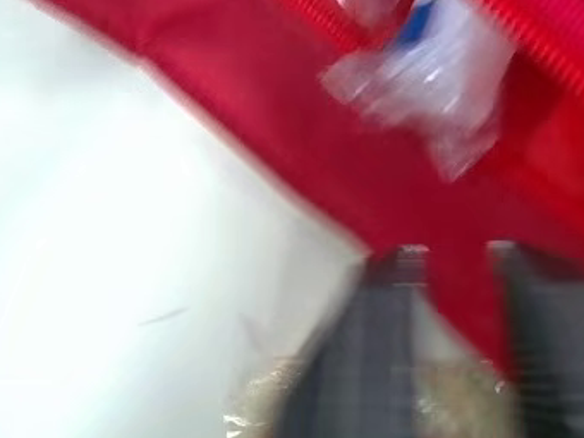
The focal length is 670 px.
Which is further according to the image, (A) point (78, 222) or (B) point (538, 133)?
(A) point (78, 222)

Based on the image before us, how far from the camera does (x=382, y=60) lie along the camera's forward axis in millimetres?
130

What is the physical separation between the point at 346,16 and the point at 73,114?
8.1 cm

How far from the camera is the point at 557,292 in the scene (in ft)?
0.234

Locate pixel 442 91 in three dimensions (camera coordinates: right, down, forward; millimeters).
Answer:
(28, -23, 121)

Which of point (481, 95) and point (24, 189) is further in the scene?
point (24, 189)

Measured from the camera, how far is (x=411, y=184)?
143 mm

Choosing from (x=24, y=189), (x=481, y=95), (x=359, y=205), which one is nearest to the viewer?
(x=481, y=95)

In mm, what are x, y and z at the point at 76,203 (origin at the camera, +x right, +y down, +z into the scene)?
(-53, -4, 177)

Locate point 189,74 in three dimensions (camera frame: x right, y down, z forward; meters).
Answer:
(-0.024, -0.035, 0.169)

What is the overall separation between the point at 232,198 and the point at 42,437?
0.070 m

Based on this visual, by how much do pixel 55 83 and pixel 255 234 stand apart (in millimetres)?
75

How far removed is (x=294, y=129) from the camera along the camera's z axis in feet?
0.514

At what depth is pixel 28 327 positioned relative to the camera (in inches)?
6.76

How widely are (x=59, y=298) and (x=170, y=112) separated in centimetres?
5.3

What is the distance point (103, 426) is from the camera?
0.516 feet

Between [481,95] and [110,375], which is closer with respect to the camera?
[481,95]

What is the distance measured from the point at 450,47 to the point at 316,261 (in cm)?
5.8

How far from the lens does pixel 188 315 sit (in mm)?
159

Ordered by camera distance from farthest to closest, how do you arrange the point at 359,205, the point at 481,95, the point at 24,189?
the point at 24,189 > the point at 359,205 > the point at 481,95

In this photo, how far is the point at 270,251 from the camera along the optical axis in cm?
15.6

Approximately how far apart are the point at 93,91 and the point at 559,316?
0.488ft

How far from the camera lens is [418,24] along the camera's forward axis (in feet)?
0.401
